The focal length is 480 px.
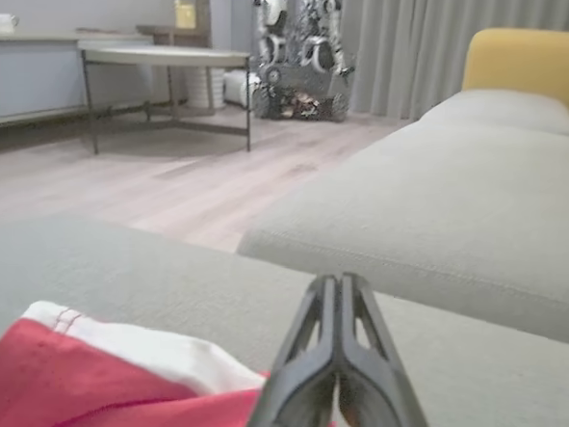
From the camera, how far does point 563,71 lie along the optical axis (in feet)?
7.780

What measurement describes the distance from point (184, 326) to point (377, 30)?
12.174 feet

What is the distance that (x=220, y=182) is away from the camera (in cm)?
199.3

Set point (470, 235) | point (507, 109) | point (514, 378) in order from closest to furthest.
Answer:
point (514, 378)
point (470, 235)
point (507, 109)

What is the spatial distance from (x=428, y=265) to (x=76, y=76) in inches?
98.63

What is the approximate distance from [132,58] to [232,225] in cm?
104.0

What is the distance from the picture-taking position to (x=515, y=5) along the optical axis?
10.475 feet

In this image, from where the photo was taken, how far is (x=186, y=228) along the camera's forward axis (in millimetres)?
1517

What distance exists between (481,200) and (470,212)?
0.193 feet

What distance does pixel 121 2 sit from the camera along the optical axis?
10.004ft

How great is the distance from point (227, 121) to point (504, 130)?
2303 mm

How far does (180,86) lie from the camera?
3.335m

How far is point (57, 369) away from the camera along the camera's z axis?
0.691ft

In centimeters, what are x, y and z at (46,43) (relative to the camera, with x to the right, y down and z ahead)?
(-111.9, -79.7, 242.0)

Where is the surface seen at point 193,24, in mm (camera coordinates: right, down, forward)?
(-582, -1225, 3274)

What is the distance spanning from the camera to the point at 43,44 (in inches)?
94.93

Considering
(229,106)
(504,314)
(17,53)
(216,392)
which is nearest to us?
(216,392)

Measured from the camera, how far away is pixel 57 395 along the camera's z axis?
0.206m

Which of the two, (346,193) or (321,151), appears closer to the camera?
(346,193)

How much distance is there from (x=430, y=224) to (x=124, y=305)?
1.338 ft

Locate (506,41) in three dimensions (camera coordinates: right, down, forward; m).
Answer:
(1.213, -0.937, 2.554)

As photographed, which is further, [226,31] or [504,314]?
[226,31]

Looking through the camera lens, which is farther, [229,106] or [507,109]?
[229,106]
